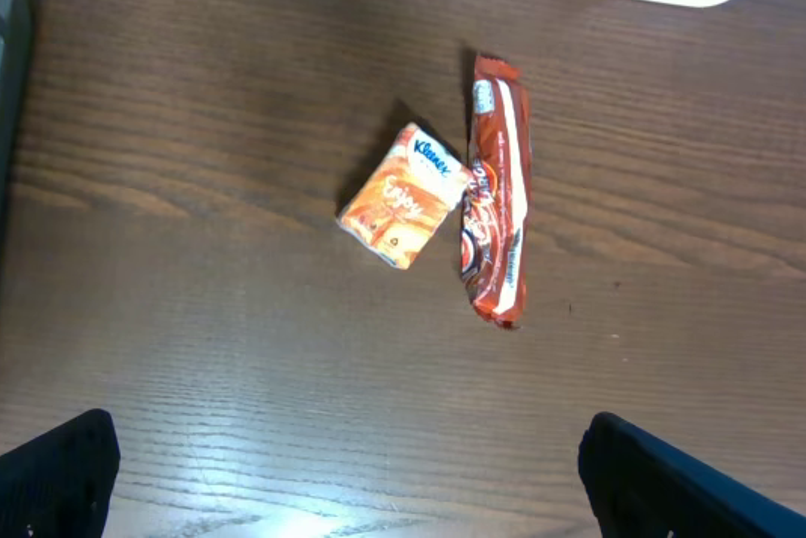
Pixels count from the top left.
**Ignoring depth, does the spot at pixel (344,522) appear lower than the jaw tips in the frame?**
Yes.

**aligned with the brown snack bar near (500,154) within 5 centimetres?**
no

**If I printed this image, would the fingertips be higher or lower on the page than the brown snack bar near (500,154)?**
In the image, the fingertips appear lower than the brown snack bar near (500,154).

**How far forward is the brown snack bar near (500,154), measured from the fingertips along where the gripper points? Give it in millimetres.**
233 millimetres in the pointing direction.

